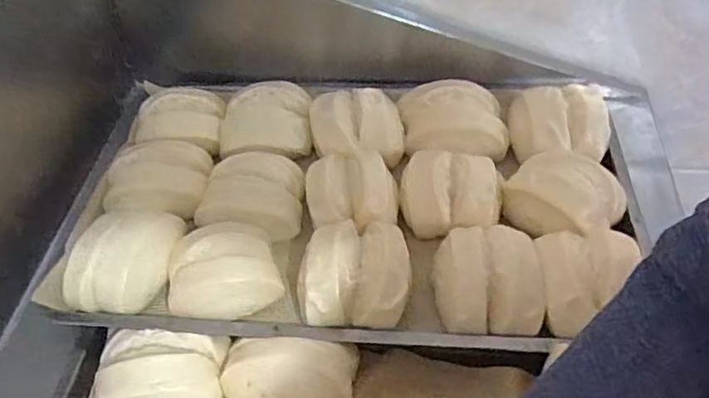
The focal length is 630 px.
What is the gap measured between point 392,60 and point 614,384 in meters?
0.575

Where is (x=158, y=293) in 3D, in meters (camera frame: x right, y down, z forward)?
(-0.193, 0.093, 0.626)

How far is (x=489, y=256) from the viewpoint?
1.914 ft

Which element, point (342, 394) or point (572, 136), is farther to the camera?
point (572, 136)

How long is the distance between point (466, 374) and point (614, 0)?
0.493 meters

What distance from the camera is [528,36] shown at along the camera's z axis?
0.811 metres

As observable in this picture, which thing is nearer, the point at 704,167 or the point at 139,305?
the point at 139,305

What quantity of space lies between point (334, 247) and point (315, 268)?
28 millimetres

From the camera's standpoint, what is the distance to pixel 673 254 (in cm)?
33.8

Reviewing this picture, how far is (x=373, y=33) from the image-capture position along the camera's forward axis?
2.658 feet

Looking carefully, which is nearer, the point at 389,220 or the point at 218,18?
the point at 389,220

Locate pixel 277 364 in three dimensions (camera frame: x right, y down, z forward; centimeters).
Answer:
(-6.5, 13.9, 53.3)

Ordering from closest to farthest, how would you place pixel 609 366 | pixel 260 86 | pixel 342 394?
1. pixel 609 366
2. pixel 342 394
3. pixel 260 86

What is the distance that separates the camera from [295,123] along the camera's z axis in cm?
76.8

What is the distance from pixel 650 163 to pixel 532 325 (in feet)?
1.027

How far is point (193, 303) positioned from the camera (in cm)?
58.8

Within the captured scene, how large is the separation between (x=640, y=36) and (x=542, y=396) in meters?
0.593

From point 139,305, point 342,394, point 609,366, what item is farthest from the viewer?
point 139,305

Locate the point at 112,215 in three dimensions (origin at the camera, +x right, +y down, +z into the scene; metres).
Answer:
(-0.242, 0.016, 0.633)

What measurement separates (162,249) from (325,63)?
35.5 centimetres

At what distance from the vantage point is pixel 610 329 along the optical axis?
0.353m

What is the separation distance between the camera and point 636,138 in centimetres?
77.9

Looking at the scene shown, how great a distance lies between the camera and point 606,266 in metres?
0.549
